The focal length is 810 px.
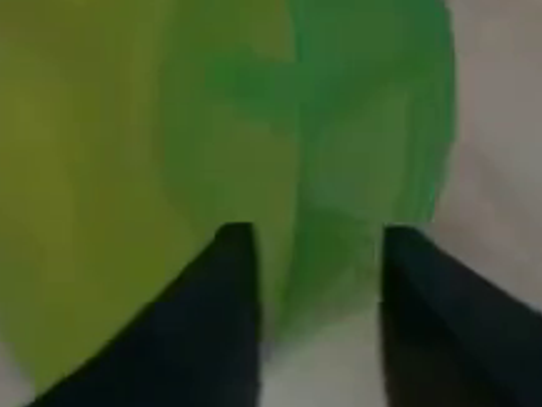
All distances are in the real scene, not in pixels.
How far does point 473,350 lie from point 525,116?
0.250 m

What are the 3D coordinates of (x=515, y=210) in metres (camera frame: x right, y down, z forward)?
(0.089, 0.002, 0.303)

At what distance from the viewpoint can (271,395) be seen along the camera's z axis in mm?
310

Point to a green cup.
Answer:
(315, 225)

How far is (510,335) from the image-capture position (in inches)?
3.01

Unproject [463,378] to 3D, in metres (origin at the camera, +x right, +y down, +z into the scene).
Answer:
(0.018, 0.016, 0.078)

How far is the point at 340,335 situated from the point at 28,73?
0.512 feet

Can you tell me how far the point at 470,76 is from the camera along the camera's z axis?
31.7cm

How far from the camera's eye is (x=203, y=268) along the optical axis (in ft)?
0.298

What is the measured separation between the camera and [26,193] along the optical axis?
0.697ft

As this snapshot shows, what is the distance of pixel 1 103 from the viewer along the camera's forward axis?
21.2 cm

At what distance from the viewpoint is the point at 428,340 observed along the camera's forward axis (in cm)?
8.6

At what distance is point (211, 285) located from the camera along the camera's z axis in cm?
8.6
